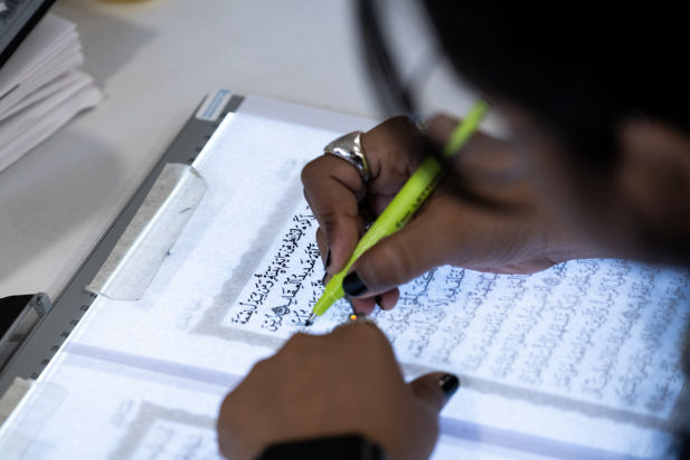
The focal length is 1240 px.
Let's figure out how wide the green highlighter pen at (403,204) is. In centimetres, please. Answer in JSON.
Answer:
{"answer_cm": 1.1}
How far does the green highlighter pen at (403,204) sit from the clear tape strip at (150,235) in centimetres? Answer in JSON.
Answer:
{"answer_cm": 12.5}
The clear tape strip at (150,235): how long in centimetres? Answer in JSON.
Answer:
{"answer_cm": 7.2}
